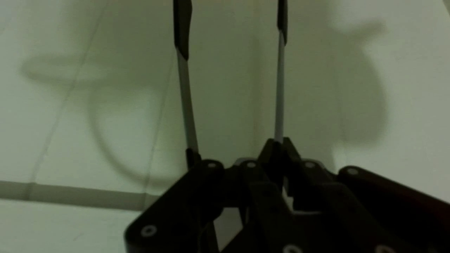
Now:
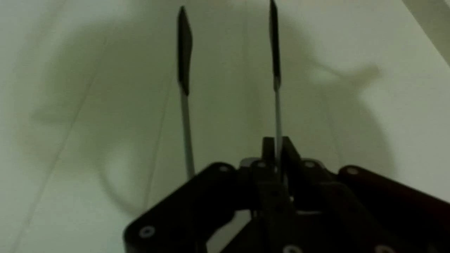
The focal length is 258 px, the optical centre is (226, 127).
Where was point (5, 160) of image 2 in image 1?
[17, 95]
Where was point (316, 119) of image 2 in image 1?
[319, 72]
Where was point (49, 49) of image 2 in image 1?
out of view
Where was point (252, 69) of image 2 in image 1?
[259, 18]
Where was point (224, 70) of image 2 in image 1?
[231, 18]
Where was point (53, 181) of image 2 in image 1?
[65, 117]
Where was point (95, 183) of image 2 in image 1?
[106, 121]
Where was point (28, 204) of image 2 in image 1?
[43, 136]
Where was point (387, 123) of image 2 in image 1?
[386, 80]
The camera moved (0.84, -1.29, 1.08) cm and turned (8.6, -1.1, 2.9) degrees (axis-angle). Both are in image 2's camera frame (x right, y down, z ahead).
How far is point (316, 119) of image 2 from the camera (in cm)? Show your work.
In image 1: (319, 72)
Lens distortion: small
Corrected for the turn = (319, 72) rotated by (-8.6, 1.1, -2.9) degrees = (321, 107)
Disparity in y = 107 - 119 = -12 px
Pixels from centre = 107 - 127 = -20 px
Depth = (focal length · move down - pixels from centre · move ahead) / disparity = (258 · (-1.29) - (-20) · 1.08) / (-12) = (-332.82 - (-21.6)) / (-12) = -311.22 / (-12) = 25.9 cm
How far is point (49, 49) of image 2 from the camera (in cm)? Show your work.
In image 1: out of view, so can't triangulate
Depth by eye ≈ 30.0 cm
